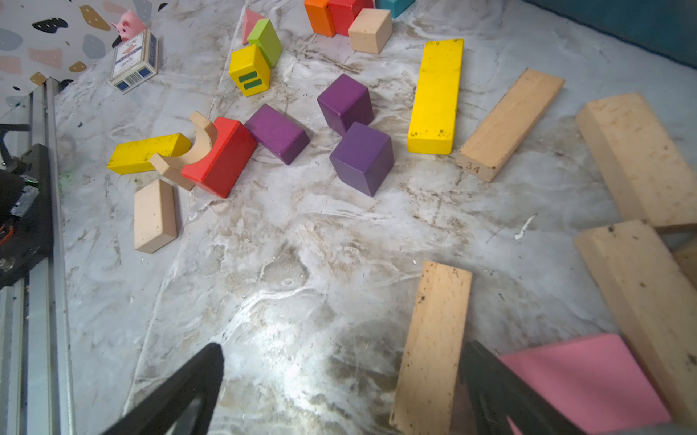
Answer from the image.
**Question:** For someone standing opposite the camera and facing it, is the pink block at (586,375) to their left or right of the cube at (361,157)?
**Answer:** Left.

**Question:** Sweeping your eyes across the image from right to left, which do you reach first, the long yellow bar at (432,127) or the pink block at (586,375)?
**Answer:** The pink block.

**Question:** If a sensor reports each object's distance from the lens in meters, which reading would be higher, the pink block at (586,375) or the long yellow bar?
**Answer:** The long yellow bar.

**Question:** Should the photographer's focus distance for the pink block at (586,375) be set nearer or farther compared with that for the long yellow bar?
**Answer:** Nearer.

